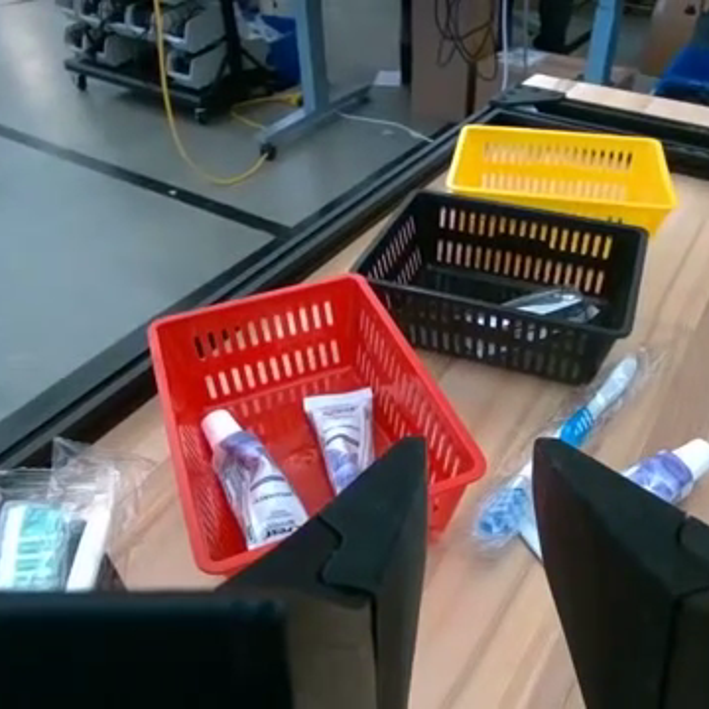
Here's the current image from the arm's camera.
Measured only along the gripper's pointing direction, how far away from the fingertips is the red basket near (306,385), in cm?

23.4 centimetres.

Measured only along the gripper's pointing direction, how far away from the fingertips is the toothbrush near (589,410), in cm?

21.1 centimetres.

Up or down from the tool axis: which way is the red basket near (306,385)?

Down.

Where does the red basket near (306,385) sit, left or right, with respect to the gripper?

Left.

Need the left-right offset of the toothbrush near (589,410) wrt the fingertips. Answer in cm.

Right by 7.6 centimetres.

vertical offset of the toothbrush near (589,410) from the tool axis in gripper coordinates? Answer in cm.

Down by 8.4 centimetres.

